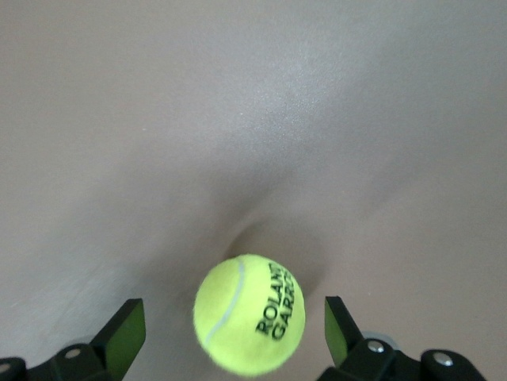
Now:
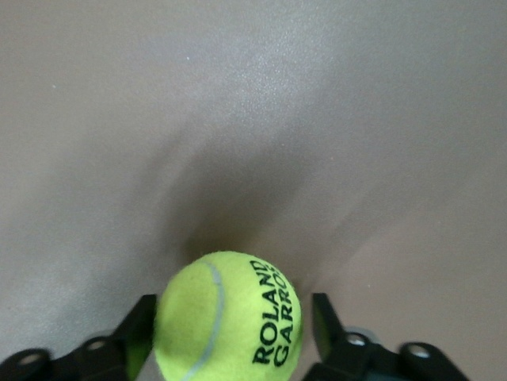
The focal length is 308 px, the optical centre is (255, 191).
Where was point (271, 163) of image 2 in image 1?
[296, 192]
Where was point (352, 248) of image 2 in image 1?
[356, 261]
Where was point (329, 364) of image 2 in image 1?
on the gripper
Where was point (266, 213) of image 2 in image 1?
[290, 230]
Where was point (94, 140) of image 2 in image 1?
[167, 168]
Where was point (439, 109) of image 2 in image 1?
[424, 157]
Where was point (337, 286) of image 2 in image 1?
[343, 292]
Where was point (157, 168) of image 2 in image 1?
[211, 191]
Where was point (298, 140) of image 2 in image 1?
[317, 176]
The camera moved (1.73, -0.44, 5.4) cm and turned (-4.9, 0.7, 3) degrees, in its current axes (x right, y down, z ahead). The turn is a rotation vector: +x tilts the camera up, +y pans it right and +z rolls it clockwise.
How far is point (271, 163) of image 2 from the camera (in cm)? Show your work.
Match in image 1: (296, 192)
Lens distortion: small
Without the rotation = (296, 192) rotated by (4.9, -0.7, -3) degrees = (292, 164)
Disparity in x = 292 - 271 = 21 px
Pixels from centre = 292 - 255 = 37 px
Depth = (focal length * move right - pixels from centre * move ahead) / disparity = (308 * 1.73 - 37 * 5.4) / 21 = (532.84 - 199.8) / 21 = 333.04 / 21 = 15.9 cm
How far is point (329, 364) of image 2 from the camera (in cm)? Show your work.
Match in image 1: it moves with the camera, so can't triangulate
Depth ≈ 9.0 cm
